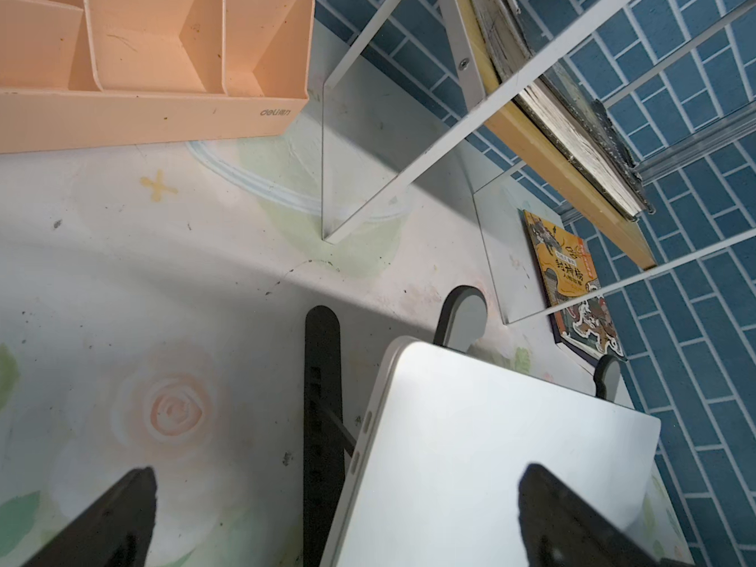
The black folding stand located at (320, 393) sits 6 inches from the gripper's fingertips.
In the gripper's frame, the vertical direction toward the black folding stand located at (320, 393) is down.
